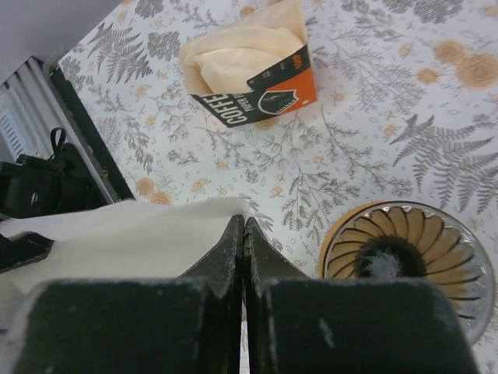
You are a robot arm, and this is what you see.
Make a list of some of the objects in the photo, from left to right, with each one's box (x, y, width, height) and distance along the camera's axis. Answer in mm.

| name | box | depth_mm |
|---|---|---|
| coffee filter package | [180, 0, 137, 127] | 331 |
| clear glass bowl | [318, 201, 177, 143] | 268 |

